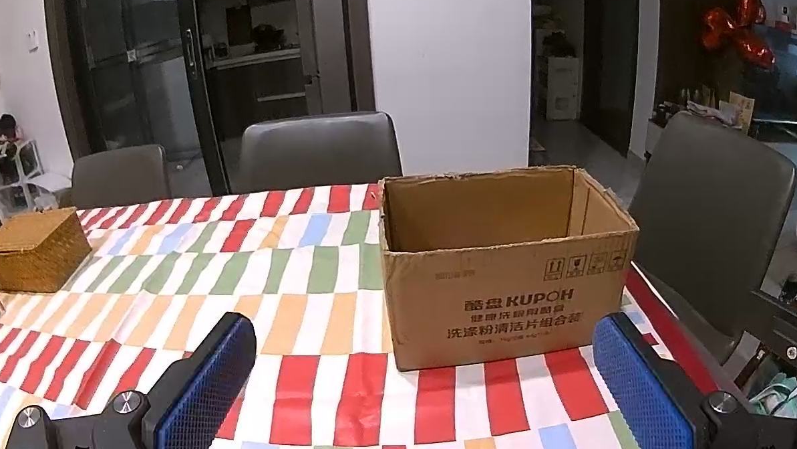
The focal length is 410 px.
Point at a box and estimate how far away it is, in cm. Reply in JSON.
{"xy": [506, 273], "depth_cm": 33.0}
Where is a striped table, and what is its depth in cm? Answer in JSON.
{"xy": [323, 420], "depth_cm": 33.1}
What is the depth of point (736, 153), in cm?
62.7
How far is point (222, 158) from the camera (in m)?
1.659
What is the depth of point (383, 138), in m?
0.889
